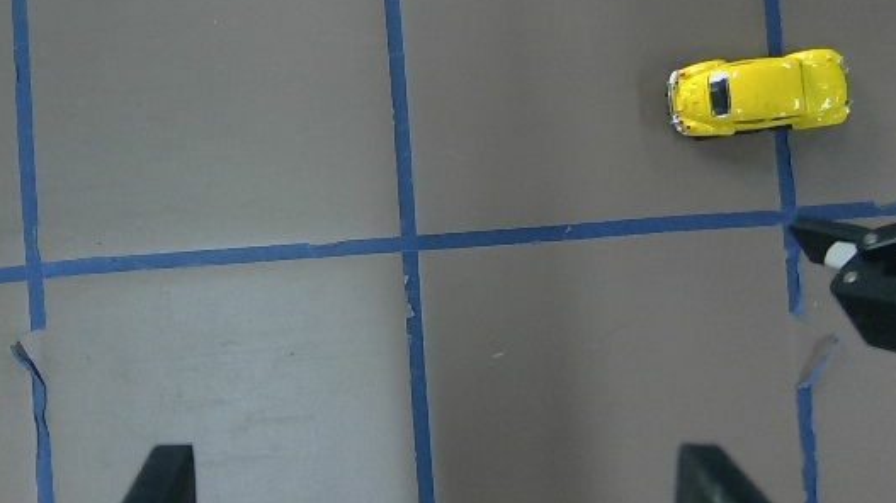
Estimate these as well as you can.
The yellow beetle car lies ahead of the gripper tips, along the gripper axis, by 0.32 m.
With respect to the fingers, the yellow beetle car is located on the right.
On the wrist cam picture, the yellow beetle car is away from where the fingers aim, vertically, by 0.08 m up.
